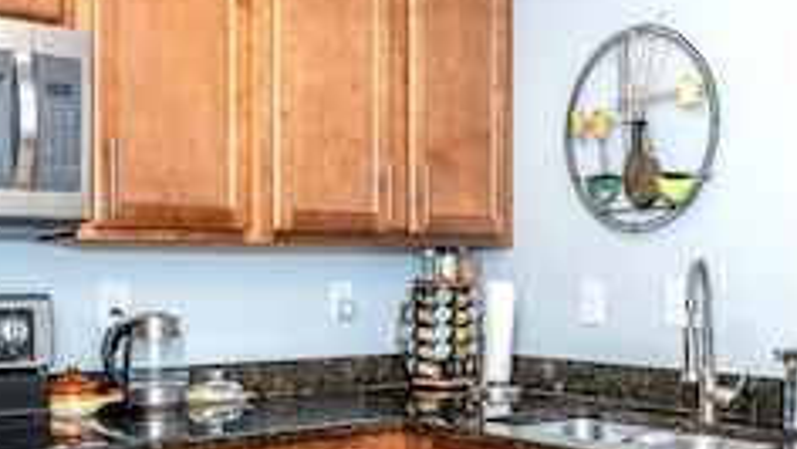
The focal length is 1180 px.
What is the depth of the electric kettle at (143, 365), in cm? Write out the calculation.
Endpoints: (144, 310), (144, 408)
True span ≈ 25.8 cm
Span in the image = 408 - 310 = 98 px
Distance from the camera = focal length * true span / span in the image = 1180 * 25.8 / 98 = 310.7 cm
